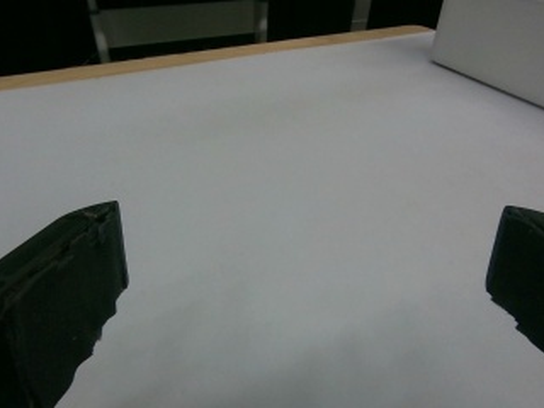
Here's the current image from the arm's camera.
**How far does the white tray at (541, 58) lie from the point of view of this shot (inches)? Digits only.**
14.3

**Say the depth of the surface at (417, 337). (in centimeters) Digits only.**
17.2

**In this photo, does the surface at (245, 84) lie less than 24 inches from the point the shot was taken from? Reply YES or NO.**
YES

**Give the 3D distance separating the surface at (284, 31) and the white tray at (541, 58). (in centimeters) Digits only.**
228.3

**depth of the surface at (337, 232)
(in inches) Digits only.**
8.8

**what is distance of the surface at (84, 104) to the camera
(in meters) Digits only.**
0.334

